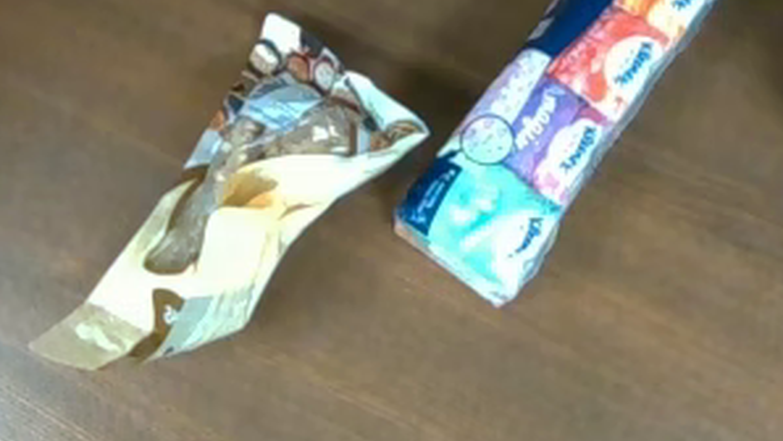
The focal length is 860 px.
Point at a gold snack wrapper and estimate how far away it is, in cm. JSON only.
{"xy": [311, 132], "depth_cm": 43.2}
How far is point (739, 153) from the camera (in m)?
0.495
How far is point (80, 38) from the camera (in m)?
0.494
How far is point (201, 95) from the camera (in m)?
0.489
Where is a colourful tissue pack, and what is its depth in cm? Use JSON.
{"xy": [479, 213], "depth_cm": 41.9}
